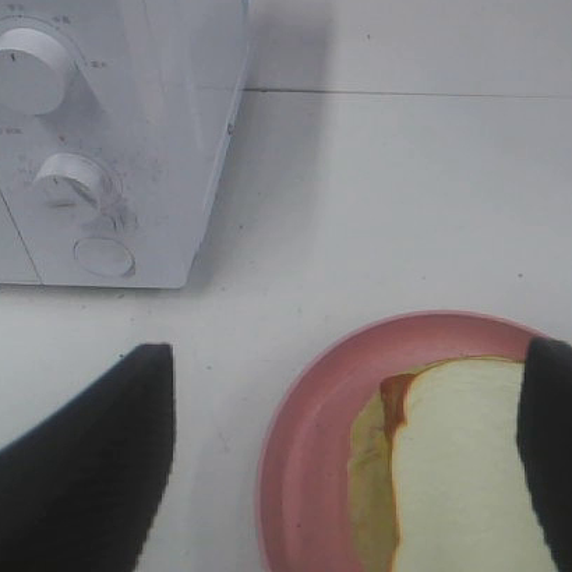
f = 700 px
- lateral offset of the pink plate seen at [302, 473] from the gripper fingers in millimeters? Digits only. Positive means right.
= -20
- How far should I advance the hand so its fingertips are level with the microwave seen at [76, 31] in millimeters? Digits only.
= 230
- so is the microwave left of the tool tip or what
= Yep.
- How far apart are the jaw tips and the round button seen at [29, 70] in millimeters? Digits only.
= 260
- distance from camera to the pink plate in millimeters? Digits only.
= 375
